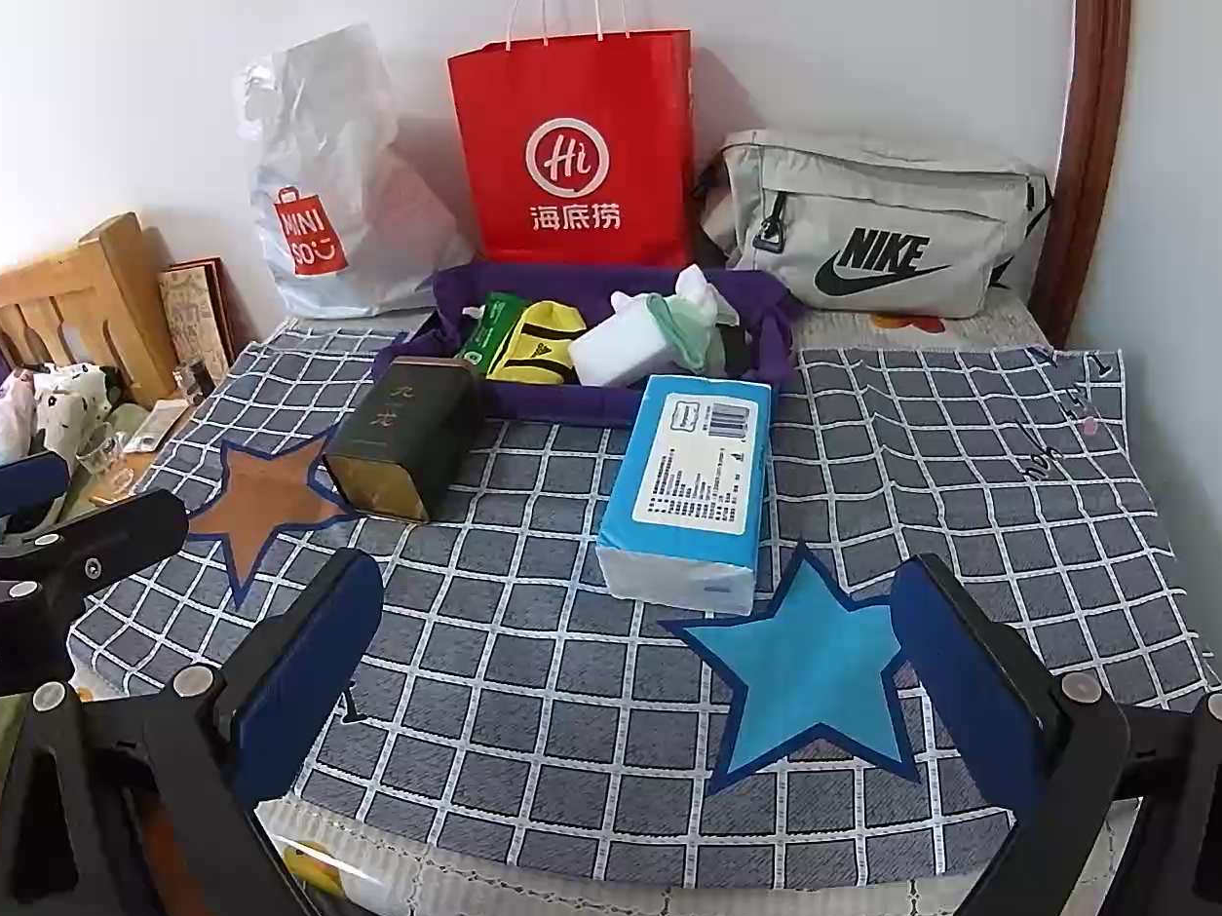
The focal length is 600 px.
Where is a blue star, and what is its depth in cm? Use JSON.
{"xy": [807, 671], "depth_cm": 30.2}
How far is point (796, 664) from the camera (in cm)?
30.6
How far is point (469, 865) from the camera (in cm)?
22.2
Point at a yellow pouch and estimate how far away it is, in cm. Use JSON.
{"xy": [536, 355], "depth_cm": 52.3}
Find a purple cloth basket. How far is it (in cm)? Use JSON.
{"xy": [763, 306], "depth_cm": 55.4}
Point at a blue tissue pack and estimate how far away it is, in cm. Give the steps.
Pixel: (682, 517)
Opposite edges: (614, 483), (762, 500)
Size in the image = √((762 − 614)² + (500 − 483)²) = 149 px
True size ≈ 8.9 cm
Distance = focal length × true size ÷ size in the image = 600 × 8.9 ÷ 149 = 35.8 cm
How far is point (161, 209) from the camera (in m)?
0.777
